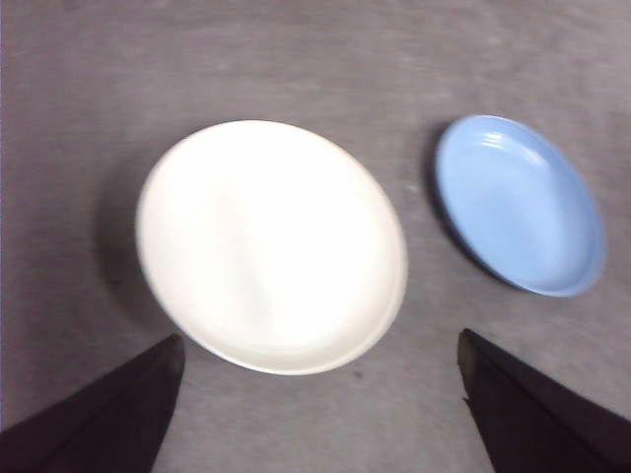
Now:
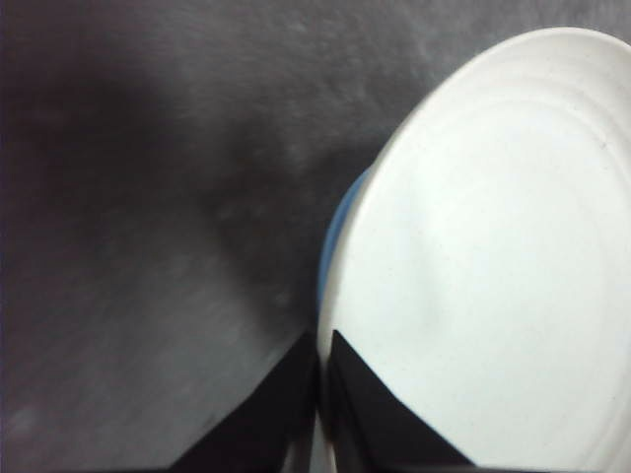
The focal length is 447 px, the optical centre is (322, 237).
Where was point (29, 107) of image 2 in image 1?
[290, 81]
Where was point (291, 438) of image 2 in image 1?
on the gripper
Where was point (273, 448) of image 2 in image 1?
on the gripper
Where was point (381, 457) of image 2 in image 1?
on the gripper
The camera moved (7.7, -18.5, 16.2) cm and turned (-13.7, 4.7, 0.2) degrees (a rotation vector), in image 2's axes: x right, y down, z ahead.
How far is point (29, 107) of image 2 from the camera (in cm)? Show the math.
Match in image 1: (290, 81)
Lens distortion: small
With the camera's turn undone = (290, 81) rotated by (13.7, -4.7, -0.2) degrees = (245, -55)
Disparity in x = 245 - 29 = 216 px
Pixels from centre = 245 - 322 = -77 px
Depth = (focal length × move right - pixels from centre × move ahead) / disparity = (447 × 7.7 - (-77) × 16.2) / 216 = (3441.9 - (-1247.4)) / 216 = 4689.3 / 216 = 21.7 cm
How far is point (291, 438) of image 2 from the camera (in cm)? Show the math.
Match in image 1: it moves with the camera, so can't triangulate
Depth by eye ≈ 8.2 cm
